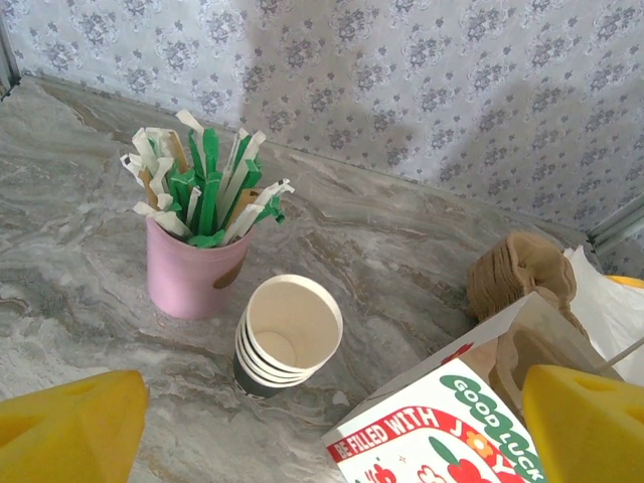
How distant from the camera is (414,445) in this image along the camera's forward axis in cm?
33.5

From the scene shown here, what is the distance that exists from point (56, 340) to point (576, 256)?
0.805 metres

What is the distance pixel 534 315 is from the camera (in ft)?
0.988

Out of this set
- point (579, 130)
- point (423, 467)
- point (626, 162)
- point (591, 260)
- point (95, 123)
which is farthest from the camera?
point (591, 260)

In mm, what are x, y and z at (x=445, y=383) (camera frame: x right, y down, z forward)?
(85, 102, 282)

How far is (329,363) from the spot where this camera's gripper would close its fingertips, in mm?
429

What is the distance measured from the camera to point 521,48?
583 mm

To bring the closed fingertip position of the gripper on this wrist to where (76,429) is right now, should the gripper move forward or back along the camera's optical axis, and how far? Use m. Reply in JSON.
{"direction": "back", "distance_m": 0.023}

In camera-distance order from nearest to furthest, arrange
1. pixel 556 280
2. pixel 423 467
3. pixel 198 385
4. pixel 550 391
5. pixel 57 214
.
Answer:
pixel 550 391 < pixel 423 467 < pixel 198 385 < pixel 57 214 < pixel 556 280

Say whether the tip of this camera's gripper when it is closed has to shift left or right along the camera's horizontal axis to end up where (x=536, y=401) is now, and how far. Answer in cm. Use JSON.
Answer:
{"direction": "right", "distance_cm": 4.6}

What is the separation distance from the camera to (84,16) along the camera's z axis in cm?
55.5

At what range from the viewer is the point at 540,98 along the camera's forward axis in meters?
0.647

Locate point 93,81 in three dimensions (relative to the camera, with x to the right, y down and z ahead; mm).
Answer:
(-379, -261, 634)

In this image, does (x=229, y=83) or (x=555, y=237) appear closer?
(x=229, y=83)

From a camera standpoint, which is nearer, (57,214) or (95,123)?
(57,214)

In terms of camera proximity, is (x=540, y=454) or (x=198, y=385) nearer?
(x=540, y=454)

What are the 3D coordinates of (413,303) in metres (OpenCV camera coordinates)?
(0.132, 0.094, 0.606)

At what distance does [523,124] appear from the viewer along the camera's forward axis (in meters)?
0.689

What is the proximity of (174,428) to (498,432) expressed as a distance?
1.036 feet

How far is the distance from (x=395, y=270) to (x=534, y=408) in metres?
0.547

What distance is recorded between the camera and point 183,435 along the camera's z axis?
16.00 inches

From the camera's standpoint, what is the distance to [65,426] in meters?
0.067

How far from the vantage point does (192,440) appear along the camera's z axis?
406 millimetres

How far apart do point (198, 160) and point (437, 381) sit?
11.83 inches

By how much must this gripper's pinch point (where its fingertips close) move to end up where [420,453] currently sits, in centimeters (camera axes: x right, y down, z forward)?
(7.8, 14.5, 24.1)

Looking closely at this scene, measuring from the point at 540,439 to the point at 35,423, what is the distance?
0.332ft

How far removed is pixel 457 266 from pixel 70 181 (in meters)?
0.605
